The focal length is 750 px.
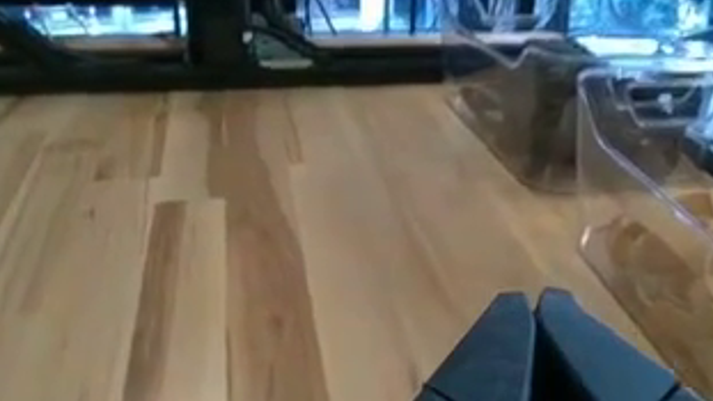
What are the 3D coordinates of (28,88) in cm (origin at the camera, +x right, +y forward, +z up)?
(-27.8, 68.7, 9.7)

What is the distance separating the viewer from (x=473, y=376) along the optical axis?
7.4cm

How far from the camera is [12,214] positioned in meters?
0.50

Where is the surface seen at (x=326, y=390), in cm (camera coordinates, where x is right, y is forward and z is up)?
(-1.2, 34.5, -8.6)

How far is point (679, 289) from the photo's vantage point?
35.9 cm

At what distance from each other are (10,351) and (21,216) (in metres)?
0.14

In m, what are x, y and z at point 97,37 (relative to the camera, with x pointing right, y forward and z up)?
(-0.256, 0.792, 0.164)

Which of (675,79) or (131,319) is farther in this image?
(675,79)

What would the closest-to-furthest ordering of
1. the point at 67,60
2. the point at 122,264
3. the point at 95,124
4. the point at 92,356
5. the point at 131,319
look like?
1. the point at 92,356
2. the point at 131,319
3. the point at 122,264
4. the point at 95,124
5. the point at 67,60

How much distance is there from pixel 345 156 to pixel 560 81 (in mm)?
176

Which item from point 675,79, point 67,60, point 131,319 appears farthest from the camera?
point 67,60

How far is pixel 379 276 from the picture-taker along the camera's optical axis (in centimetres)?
43.0

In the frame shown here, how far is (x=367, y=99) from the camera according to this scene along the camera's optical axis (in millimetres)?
695

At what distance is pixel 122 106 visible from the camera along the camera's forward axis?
671 mm

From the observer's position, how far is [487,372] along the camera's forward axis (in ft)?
0.25

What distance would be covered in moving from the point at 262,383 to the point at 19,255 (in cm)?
18.5

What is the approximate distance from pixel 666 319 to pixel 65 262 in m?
0.33

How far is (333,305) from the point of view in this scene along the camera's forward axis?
1.324ft

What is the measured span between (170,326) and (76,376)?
4.9 centimetres

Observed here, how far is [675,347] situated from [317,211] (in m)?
0.24

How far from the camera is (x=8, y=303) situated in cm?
41.0

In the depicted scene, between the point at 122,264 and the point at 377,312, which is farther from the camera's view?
the point at 122,264

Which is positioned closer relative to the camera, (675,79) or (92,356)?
(92,356)
